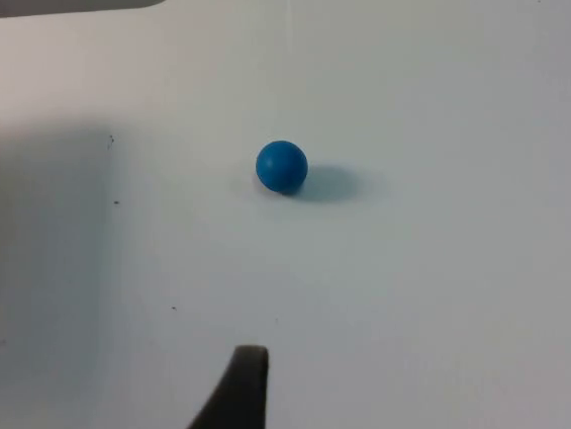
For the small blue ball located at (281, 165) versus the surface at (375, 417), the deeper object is the small blue ball located at (281, 165).
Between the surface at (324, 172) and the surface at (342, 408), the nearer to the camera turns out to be the surface at (342, 408).
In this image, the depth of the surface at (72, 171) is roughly 54.7 centimeters.
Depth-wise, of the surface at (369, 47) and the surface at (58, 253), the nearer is the surface at (58, 253).
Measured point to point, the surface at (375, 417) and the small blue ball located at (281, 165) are 20.7 centimeters apart.
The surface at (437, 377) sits 41.4 centimeters from the camera.
